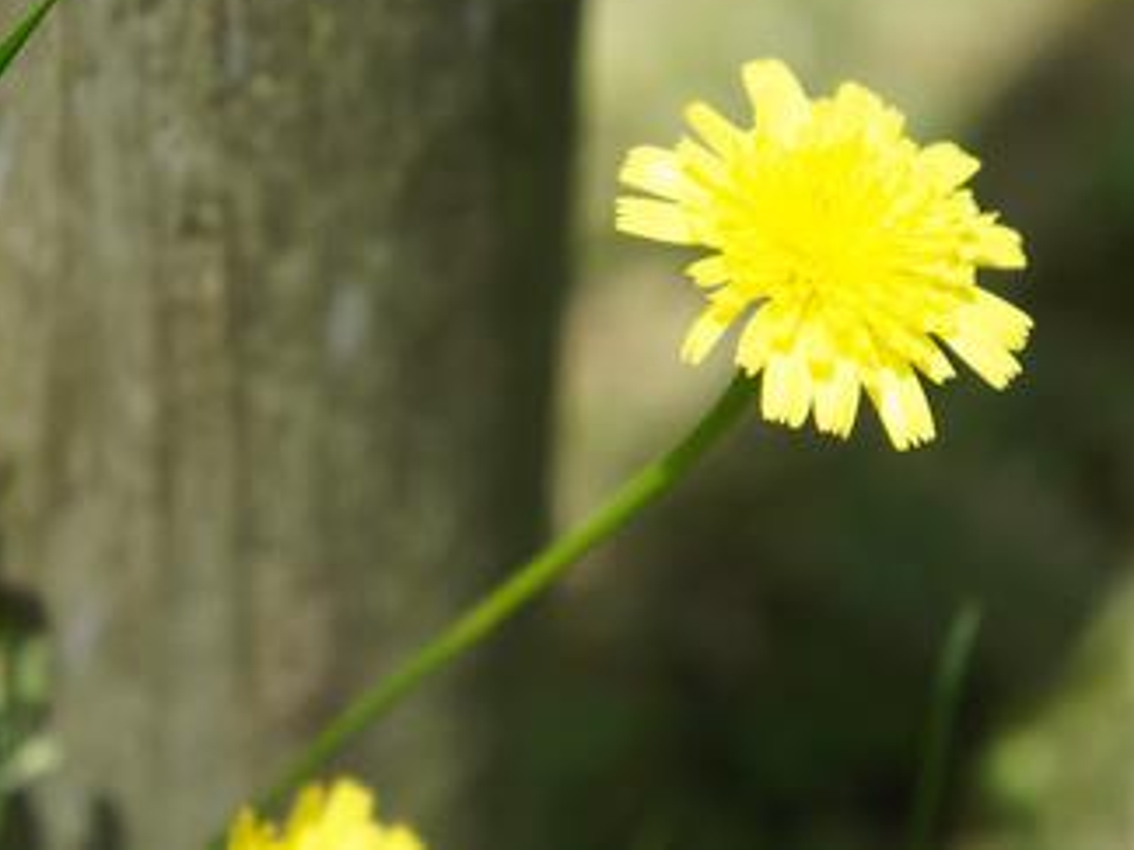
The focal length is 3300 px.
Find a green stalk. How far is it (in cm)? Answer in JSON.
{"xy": [516, 589], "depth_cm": 22.2}
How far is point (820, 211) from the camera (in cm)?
21.3
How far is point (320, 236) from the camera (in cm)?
25.7
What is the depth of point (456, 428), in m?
0.28
